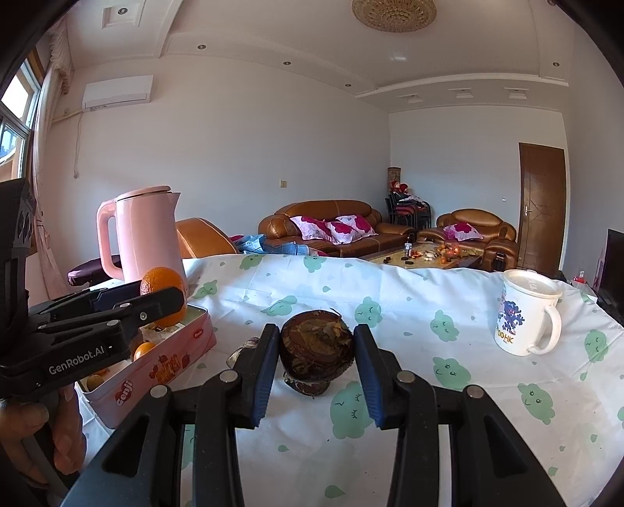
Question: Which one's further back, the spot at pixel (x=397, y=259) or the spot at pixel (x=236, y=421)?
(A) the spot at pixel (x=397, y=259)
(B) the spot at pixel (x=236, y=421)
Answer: A

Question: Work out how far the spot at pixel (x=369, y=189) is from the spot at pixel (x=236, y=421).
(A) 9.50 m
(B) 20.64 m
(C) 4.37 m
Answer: C

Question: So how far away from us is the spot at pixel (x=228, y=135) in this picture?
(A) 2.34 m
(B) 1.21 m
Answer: A

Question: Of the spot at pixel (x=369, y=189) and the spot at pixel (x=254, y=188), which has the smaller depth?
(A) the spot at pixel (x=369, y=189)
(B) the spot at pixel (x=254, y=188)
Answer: B

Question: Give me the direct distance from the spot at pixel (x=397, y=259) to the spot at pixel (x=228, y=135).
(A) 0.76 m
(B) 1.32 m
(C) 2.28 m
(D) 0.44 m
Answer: C

